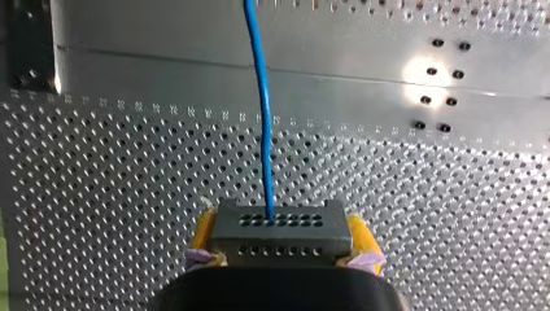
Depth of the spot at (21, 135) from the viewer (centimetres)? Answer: I'd say 46.2 cm.
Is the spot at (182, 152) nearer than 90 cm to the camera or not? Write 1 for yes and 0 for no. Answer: 1
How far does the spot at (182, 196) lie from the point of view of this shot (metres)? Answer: That's 0.484 m.
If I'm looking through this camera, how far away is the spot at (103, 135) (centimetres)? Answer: Roughly 46.0 cm from the viewpoint.
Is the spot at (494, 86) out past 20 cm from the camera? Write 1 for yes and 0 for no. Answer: 1
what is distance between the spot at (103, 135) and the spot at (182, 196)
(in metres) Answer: I'd say 0.116 m.
